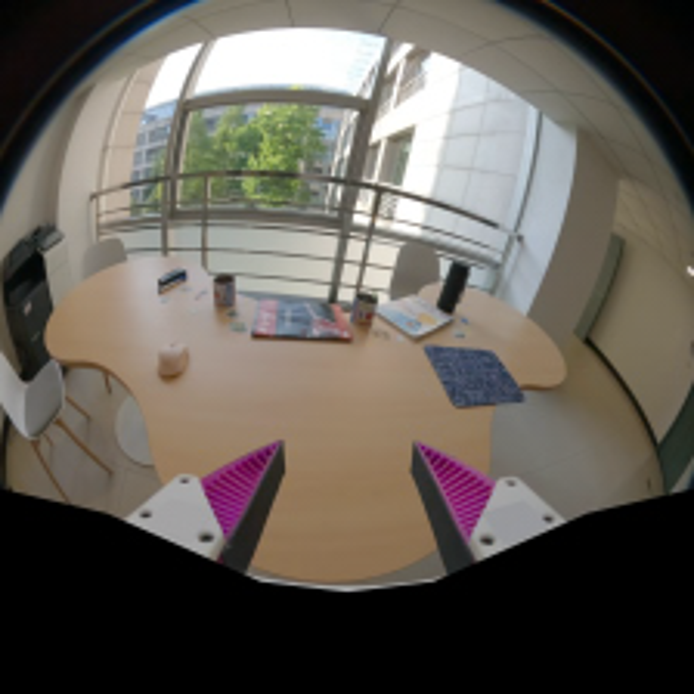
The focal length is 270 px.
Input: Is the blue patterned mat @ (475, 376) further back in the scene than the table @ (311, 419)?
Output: yes
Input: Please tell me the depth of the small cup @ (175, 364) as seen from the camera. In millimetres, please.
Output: about 520 millimetres
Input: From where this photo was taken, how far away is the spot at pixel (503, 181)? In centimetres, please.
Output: about 207.3 centimetres
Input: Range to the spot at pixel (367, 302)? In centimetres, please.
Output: about 80.4 centimetres
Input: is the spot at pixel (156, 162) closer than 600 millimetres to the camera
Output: no
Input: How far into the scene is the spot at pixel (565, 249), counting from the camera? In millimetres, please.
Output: about 1576 millimetres
